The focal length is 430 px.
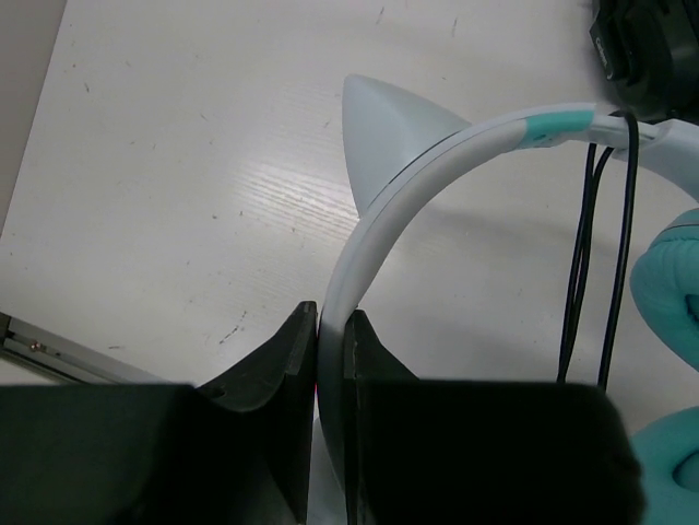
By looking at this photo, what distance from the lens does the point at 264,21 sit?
15.10 inches

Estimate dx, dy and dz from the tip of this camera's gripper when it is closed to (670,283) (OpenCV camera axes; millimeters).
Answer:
(127, -10, 10)

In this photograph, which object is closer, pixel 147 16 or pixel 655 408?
pixel 655 408

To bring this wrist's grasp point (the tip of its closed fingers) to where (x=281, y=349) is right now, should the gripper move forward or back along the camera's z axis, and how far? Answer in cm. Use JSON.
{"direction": "back", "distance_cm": 4.8}

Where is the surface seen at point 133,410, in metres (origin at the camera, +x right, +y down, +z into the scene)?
(-0.017, 0.011, 0.033)

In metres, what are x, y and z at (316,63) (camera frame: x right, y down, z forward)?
(-0.029, -0.178, 0.376)

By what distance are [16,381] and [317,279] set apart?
31.4cm

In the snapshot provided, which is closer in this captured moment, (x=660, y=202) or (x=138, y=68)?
(x=660, y=202)

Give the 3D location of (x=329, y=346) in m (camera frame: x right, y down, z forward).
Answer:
(-0.006, 0.024, 0.129)

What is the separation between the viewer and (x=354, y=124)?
138mm

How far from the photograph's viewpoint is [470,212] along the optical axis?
0.36 m

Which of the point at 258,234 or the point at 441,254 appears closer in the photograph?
the point at 441,254

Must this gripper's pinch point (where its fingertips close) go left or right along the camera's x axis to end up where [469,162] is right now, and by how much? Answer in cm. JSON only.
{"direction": "right", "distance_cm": 4.3}

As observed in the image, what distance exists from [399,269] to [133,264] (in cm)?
25.0

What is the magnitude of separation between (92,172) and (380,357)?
1.376 ft

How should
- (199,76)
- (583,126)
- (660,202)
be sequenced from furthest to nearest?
(199,76) → (660,202) → (583,126)

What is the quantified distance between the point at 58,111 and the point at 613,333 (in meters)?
0.54

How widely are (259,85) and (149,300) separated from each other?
0.22 meters

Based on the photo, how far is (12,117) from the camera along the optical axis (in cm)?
40.5

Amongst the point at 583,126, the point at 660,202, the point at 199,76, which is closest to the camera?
the point at 583,126

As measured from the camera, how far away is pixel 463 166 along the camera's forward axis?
0.437 ft

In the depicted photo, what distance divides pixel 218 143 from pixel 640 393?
414mm

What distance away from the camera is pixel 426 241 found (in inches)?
14.29

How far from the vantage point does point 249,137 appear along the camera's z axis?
38.6cm

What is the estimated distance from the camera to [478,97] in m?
0.35

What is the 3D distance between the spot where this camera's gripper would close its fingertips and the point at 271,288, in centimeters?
24.3

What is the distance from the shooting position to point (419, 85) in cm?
36.2
